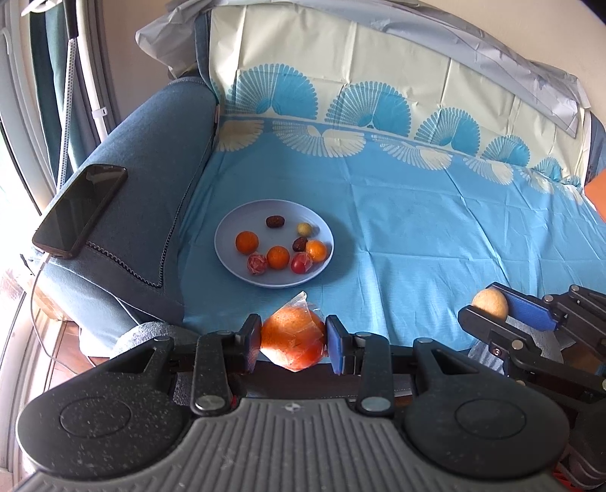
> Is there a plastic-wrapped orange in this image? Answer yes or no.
yes
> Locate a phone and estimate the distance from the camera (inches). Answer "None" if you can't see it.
(80,210), 11 inches
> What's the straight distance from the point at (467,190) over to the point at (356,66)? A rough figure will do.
distance from the point at (467,190) to the point at (356,66) is roughly 18 inches
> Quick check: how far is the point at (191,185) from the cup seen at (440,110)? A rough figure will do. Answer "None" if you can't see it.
None
